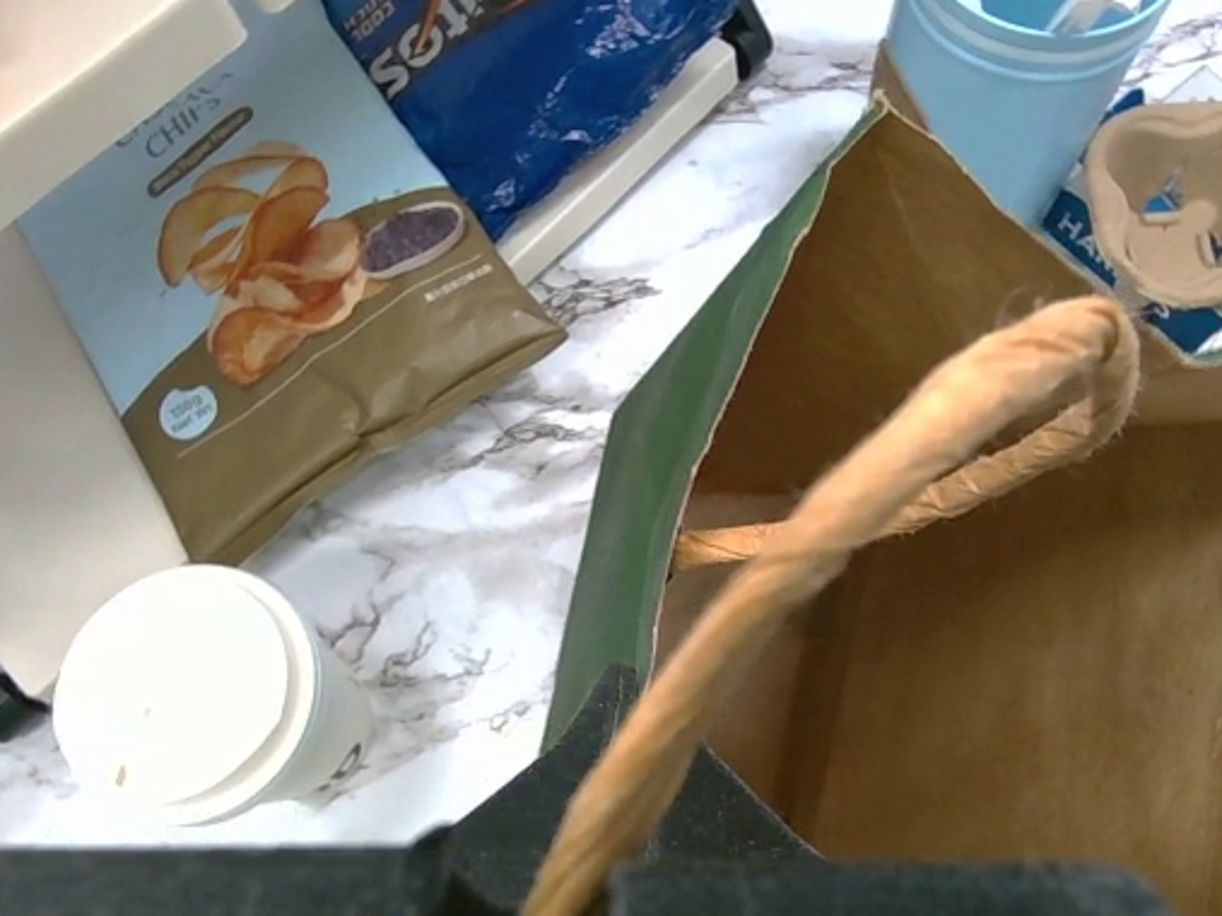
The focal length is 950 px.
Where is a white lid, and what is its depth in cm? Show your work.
Pixel: (181, 690)
Edge pixels: (56, 731), (304, 636)
Size in pixels = √((304 − 56)² + (731 − 636)²) = 266 px
True size ≈ 8.4 cm
Depth = focal length × true size / size in pixels = 950 × 8.4 / 266 = 30.0 cm
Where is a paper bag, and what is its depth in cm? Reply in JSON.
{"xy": [1150, 659], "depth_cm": 20.4}
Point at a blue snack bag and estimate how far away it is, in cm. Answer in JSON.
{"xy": [514, 80], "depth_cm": 44.3}
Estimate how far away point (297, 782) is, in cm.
33.9
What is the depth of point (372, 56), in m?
0.473
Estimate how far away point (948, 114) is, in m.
0.392
